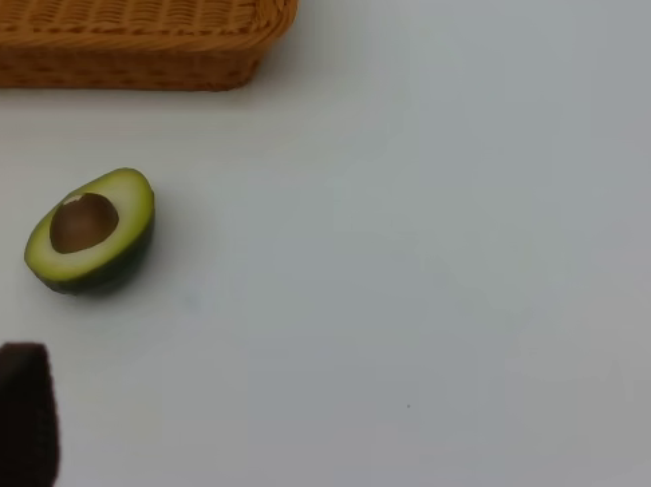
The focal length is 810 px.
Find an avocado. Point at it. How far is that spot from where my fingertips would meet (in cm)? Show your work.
Where the fingertips would meet: at (353, 370), depth ≈ 12.0 cm
Avocado: at (94, 230), depth ≈ 42.9 cm
Forward = object depth - fingertip depth = 42.9 - 12.0 = 30.9 cm
Right of the fingertips ≈ -12.9 cm
Down from the fingertips ≈ 0.3 cm
Distance = sqrt(forward^2 + right^2 + down^2) = sqrt(30.9^2 + (-12.9)^2 + 0.3^2) = 33.5 cm
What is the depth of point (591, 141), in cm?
54.6
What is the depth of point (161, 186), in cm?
50.5
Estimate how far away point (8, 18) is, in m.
0.621
